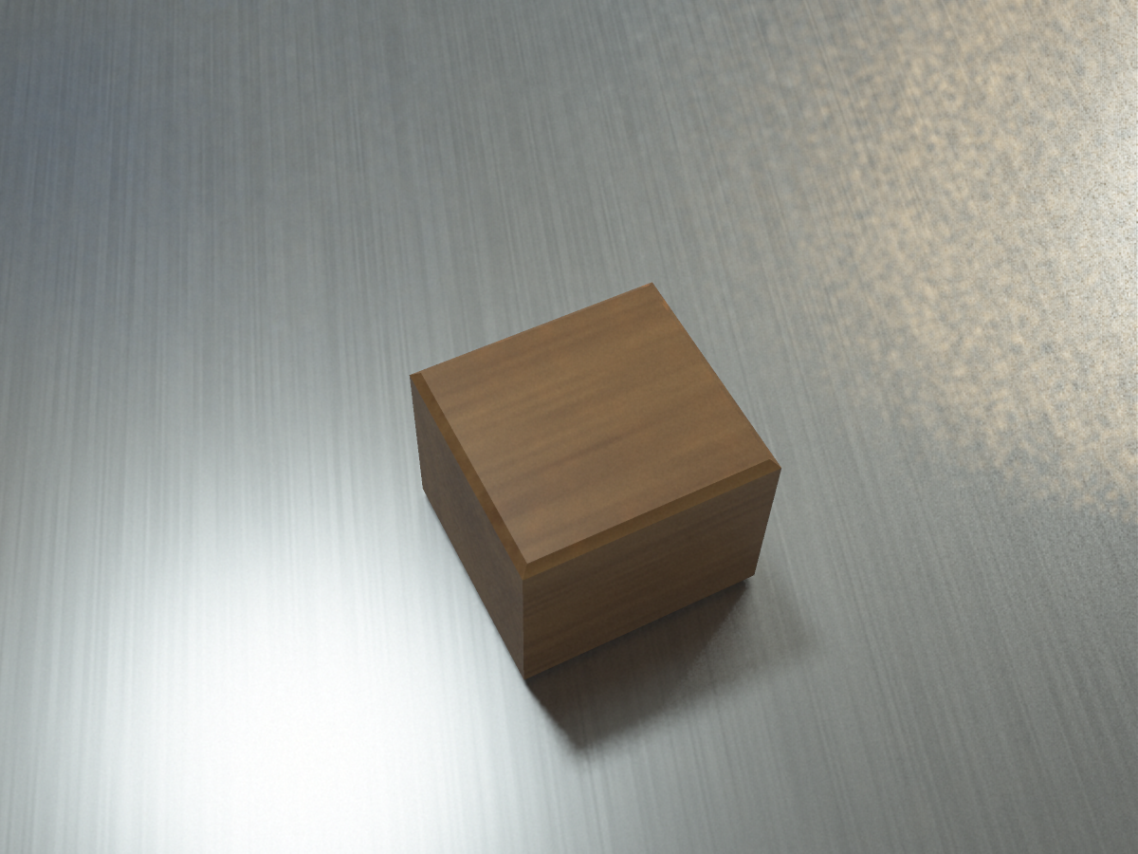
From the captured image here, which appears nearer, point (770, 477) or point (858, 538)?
point (770, 477)

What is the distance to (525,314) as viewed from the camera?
0.861 feet

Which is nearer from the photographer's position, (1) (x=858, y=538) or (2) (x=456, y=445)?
(2) (x=456, y=445)

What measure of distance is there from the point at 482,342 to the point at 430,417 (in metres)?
0.049

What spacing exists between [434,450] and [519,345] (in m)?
0.020

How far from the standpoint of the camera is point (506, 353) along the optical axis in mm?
215

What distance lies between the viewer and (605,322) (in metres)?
0.218

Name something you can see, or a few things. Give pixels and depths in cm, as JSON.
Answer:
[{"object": "block", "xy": [592, 475], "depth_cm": 20.3}]

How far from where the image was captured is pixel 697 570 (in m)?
0.220

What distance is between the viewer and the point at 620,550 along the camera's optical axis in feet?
0.663

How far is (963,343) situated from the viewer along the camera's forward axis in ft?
0.855

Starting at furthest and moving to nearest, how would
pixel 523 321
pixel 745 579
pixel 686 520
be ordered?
1. pixel 523 321
2. pixel 745 579
3. pixel 686 520

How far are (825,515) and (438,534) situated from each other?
63mm

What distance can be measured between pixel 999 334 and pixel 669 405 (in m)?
0.082

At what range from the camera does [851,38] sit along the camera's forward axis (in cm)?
30.6

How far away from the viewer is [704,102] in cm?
29.4

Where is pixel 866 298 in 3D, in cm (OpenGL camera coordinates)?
(5.4, 2.3, -26.6)

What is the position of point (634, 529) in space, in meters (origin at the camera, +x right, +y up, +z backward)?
(0.009, -0.014, -0.199)
